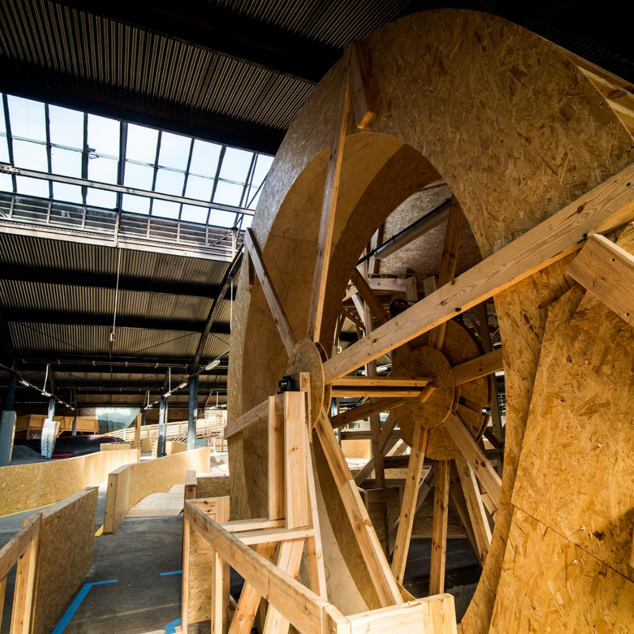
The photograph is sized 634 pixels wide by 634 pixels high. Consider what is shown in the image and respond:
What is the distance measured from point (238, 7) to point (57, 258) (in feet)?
41.3

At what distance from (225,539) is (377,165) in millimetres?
3957

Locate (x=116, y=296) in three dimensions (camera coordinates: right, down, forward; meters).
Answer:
(-6.94, -0.72, 15.51)

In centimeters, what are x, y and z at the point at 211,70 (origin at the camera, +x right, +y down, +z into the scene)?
(-126, -293, 532)

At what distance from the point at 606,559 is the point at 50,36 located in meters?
6.37

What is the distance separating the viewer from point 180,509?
11781mm

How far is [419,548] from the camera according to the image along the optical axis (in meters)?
8.05

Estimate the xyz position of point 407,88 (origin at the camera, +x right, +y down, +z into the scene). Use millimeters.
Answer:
(605, -1531, 3008)

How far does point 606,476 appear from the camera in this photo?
179 centimetres

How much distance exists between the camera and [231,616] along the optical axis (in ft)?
15.2

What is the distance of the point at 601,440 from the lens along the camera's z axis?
1.81 m

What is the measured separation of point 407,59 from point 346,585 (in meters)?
5.10

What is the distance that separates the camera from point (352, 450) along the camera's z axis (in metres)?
21.8

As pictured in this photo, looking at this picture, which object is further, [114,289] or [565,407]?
[114,289]

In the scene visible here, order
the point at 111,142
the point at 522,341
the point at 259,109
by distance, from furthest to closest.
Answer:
the point at 111,142 > the point at 259,109 > the point at 522,341

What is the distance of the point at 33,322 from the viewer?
57.6 feet

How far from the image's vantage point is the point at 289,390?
3.91 m

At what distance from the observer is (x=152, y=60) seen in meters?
5.13

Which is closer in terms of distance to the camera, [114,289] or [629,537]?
[629,537]

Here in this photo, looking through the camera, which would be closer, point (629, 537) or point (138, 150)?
point (629, 537)

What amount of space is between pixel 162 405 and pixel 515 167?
27.9 metres

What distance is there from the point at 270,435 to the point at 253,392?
247 cm

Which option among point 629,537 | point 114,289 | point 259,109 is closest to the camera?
point 629,537
